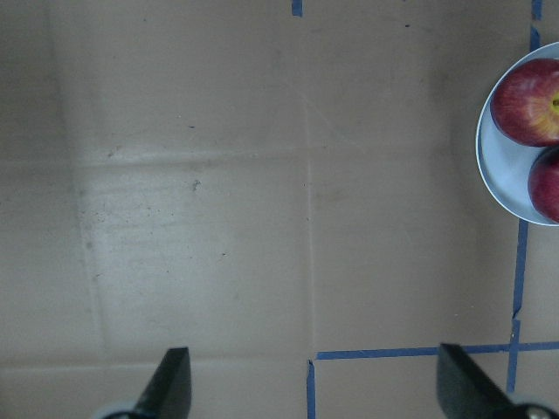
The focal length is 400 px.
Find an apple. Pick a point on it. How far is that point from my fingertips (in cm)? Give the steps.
Where the fingertips would meet: pixel (312, 358), depth ≈ 16.0 cm
Apple: pixel (525, 102), depth ≈ 34.5 cm
Forward = object depth - fingertip depth = 34.5 - 16.0 = 18.5 cm
Right of the fingertips ≈ 19.6 cm
Down from the fingertips ≈ -15.0 cm
Distance = √(forward² + right² + down²) = √(18.5² + 19.6² + (-15.0)²) = 30.8 cm
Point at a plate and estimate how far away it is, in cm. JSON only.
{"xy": [505, 161], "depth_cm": 41.8}
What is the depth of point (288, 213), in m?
0.436
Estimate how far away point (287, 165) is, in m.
0.425
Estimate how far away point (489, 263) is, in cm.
44.5
